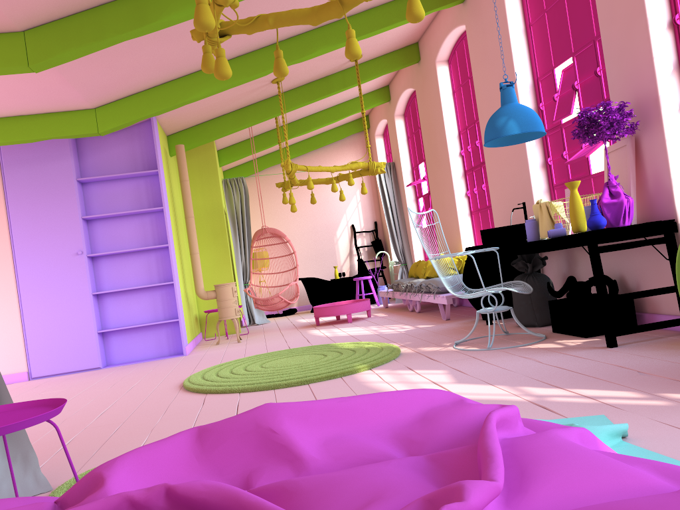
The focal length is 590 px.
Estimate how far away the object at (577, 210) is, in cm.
440.8
